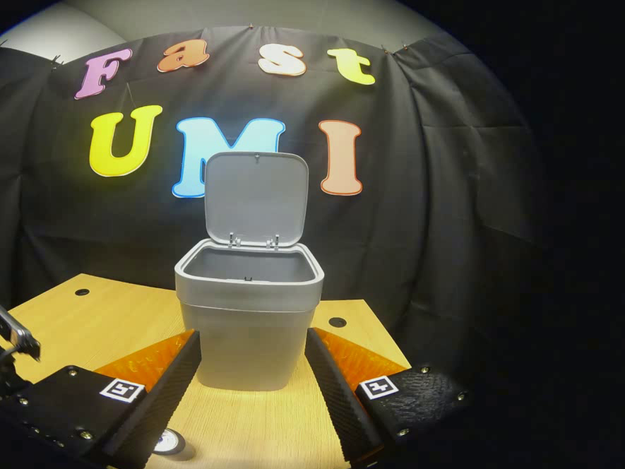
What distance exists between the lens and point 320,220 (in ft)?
2.49

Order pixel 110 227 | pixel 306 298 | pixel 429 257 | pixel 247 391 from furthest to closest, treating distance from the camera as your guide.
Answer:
pixel 429 257 → pixel 110 227 → pixel 247 391 → pixel 306 298

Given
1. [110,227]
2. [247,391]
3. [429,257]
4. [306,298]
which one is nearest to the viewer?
[306,298]

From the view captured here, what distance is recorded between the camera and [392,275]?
852mm

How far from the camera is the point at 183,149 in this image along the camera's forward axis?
57.3 cm

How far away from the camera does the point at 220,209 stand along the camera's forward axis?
1.269 feet

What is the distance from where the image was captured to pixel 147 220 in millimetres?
577

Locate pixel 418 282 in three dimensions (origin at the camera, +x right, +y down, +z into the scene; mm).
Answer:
(429, 206, 805)

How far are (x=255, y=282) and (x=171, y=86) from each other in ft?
2.64

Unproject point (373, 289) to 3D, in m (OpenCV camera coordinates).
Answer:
(0.252, 0.244, 0.862)

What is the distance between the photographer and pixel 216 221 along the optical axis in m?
0.39

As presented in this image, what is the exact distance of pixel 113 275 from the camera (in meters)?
0.56

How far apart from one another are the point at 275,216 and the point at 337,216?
0.39 metres

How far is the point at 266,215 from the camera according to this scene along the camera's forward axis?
1.355 ft

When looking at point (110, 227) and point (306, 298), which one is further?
point (110, 227)

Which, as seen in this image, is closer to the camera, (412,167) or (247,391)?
(247,391)

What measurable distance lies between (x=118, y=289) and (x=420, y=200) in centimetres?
113.4

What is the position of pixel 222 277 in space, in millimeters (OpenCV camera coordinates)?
(-178, 100, 419)

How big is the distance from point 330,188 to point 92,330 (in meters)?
0.85

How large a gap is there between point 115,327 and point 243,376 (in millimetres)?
362

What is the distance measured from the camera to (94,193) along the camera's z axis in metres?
0.49

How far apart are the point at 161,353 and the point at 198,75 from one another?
88.8 cm
